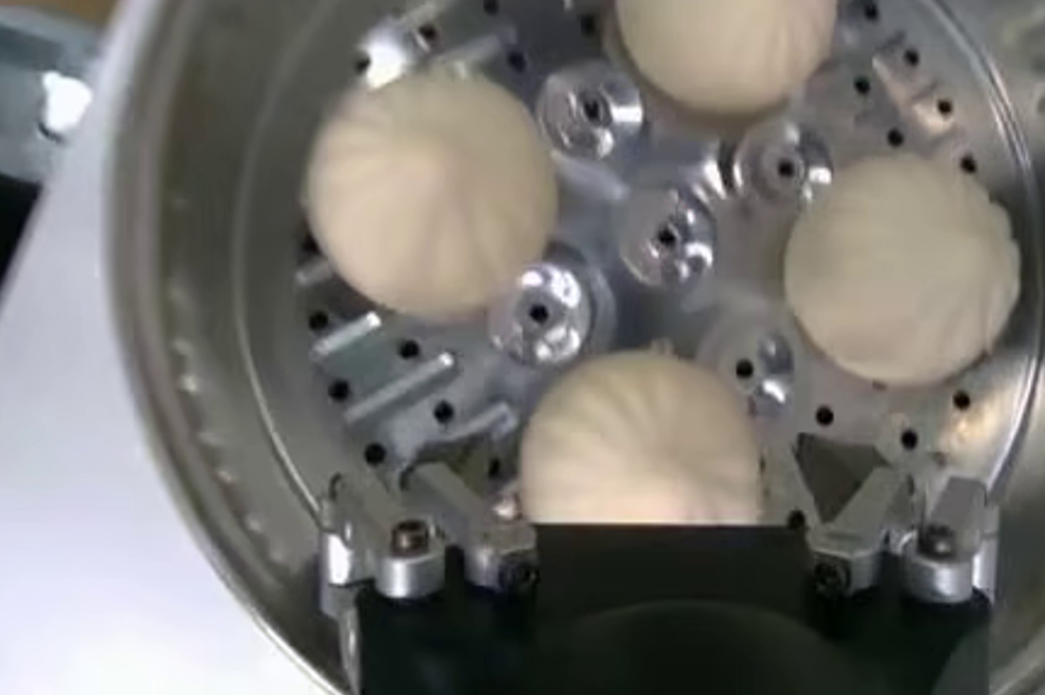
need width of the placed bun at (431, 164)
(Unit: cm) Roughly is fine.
7 centimetres

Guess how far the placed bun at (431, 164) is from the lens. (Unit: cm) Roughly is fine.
23 centimetres

